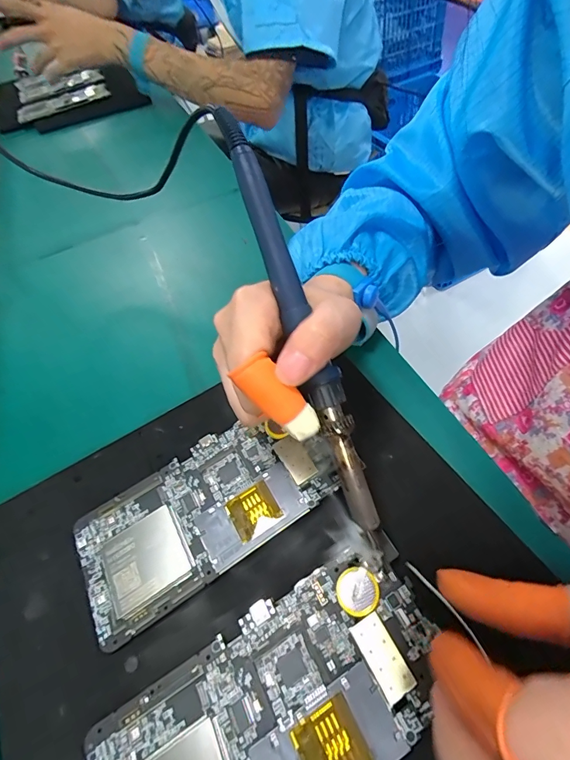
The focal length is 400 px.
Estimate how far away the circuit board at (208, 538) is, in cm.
22.5
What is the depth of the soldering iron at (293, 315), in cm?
20.0
